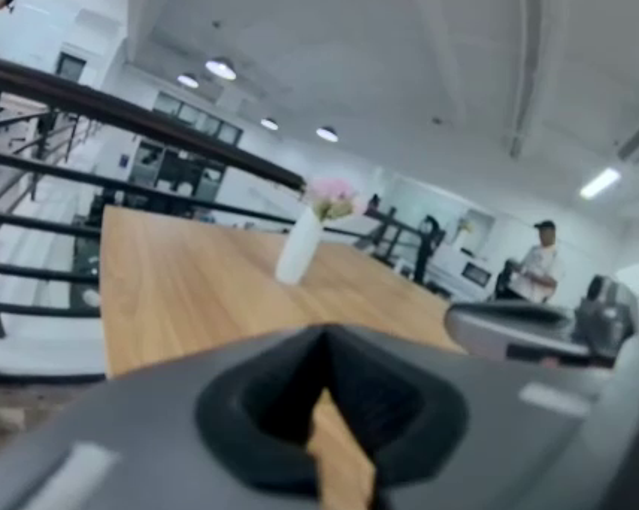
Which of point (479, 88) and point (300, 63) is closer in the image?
point (479, 88)

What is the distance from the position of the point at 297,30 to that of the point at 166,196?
379.4 centimetres

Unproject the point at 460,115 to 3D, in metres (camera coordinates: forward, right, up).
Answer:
(3.367, 2.764, 2.592)

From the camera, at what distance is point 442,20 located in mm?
1580

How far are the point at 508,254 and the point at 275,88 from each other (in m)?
6.974

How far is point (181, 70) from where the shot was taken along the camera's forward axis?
3911 mm

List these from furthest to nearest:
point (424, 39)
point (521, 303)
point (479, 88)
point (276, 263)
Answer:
point (479, 88) > point (424, 39) > point (276, 263) > point (521, 303)

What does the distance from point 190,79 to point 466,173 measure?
21.843 feet

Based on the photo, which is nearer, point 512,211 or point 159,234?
point 159,234

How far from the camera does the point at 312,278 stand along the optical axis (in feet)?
2.184

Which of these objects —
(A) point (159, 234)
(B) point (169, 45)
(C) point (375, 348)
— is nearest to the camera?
(C) point (375, 348)

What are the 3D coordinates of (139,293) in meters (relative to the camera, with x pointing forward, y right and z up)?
(0.300, -0.277, -0.069)

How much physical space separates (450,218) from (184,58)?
7.508m

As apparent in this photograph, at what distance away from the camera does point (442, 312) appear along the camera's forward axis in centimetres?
86.0

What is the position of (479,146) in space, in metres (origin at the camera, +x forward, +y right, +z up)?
(3.727, 3.383, 2.132)

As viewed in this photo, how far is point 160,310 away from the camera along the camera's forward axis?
29.8 centimetres

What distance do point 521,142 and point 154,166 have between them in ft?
27.165

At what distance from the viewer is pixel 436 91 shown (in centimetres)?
299.6

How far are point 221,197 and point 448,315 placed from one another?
22.804ft

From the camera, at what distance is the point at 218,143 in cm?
63.8

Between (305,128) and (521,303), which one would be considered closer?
(521,303)

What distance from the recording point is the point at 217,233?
641 millimetres

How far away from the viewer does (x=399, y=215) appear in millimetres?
5394
